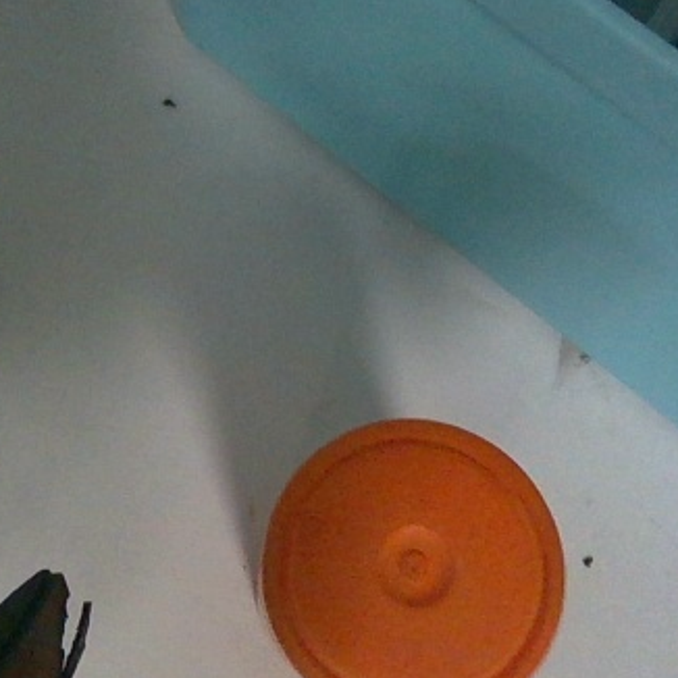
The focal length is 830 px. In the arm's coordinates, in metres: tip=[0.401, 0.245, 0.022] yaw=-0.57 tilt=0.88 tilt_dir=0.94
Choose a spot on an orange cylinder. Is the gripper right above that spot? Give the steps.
Orange cylinder: pixel (414, 568)
Spot straight below the gripper: (343, 596)
Gap right in the picture ≈ 0.010 m
Gap up in the picture ≈ 0.004 m
Picture right, in the arm's axes = (cos(yaw), sin(yaw)) = (cos(-0.57), sin(-0.57)) = (0.842, -0.540)
Picture up, in the arm's axes = (-sin(yaw), cos(yaw)) = (0.540, 0.842)
Move = gap right × picture right + gap up × picture up = 0.010 × (0.842, -0.540) + 0.004 × (0.540, 0.842) = (0.011, -0.002) m
Target = tip + move = (0.401, 0.245) + (0.011, -0.002) = (0.412, 0.243) m
Distance to move = √(0.011² + (-0.002)²) = 0.011 m
Lined up (within 0.02 m)? 0.011 < 0.02, so yes
